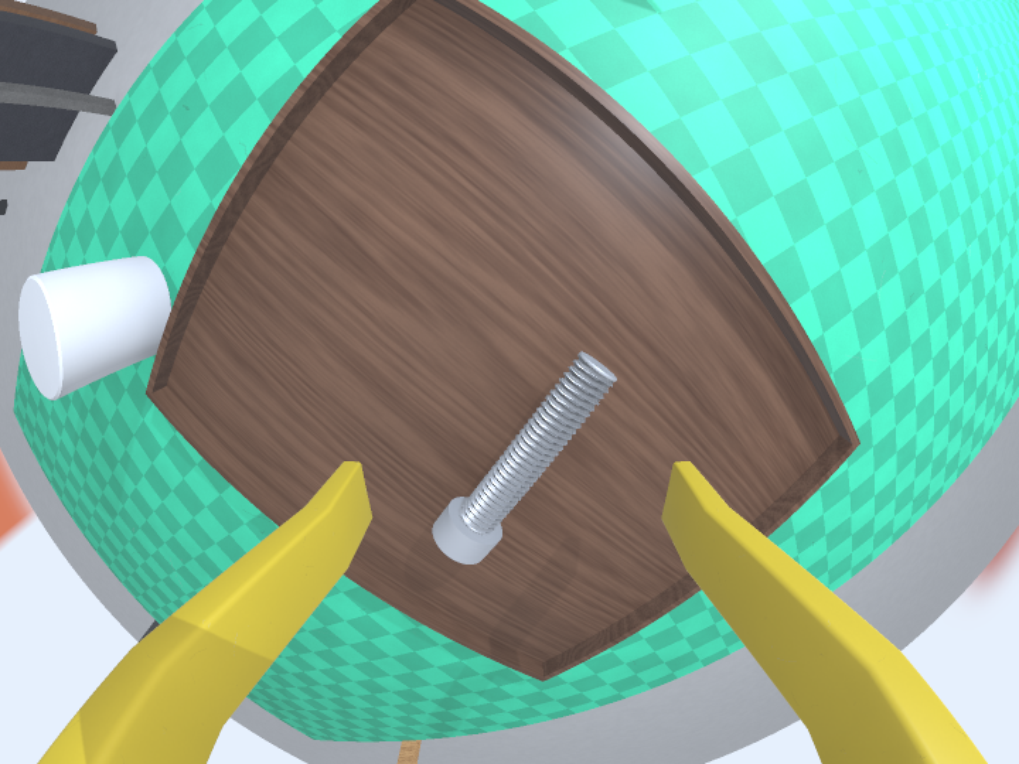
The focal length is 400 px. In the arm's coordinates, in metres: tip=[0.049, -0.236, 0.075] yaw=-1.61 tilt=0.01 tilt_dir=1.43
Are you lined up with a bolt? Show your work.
Bolt: at (521, 463)
Going straight down, the gripper lands at: (517, 473)
Error right in the picture ≈ 0.002 m
Error up in the picture ≈ 0.005 m
Picture right, in the arm's axes = (cos(yaw), sin(yaw)) = (cos(-1.61), sin(-1.61)) = (-0.039, -0.999)
Picture up, in the arm's axes = (-sin(yaw), cos(yaw)) = (0.999, -0.039)
Move = error right · picture right + error up · picture up = 0.002 · (-0.039, -0.999) + 0.005 · (0.999, -0.039) = (0.005, -0.002) m
Goal = tip + move = (0.049, -0.236) + (0.005, -0.002) = (0.054, -0.238) m
Length of the move = √(0.005² + (-0.002)²) = 0.005 m
Lined up (within 0.02 m)? 0.005 < 0.02, so yes
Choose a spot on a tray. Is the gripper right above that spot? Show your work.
Tray: at (462, 316)
Going straight down, the gripper lands at: (517, 473)
Error right in the picture ≈ -0.019 m
Error up in the picture ≈ 0.052 m
Picture right, in the arm's axes = (cos(yaw), sin(yaw)) = (cos(-1.61), sin(-1.61)) = (-0.039, -0.999)
Picture up, in the arm's axes = (-sin(yaw), cos(yaw)) = (0.999, -0.039)
Move = error right · picture right + error up · picture up = -0.019 · (-0.039, -0.999) + 0.052 · (0.999, -0.039) = (0.053, 0.017) m
Goal = tip + move = (0.049, -0.236) + (0.053, 0.017) = (0.102, -0.219) m
Length of the move = √(0.053² + 0.017²) = 0.056 m
Lined up (within 0.02 m)? 0.056 ≥ 0.02, so no
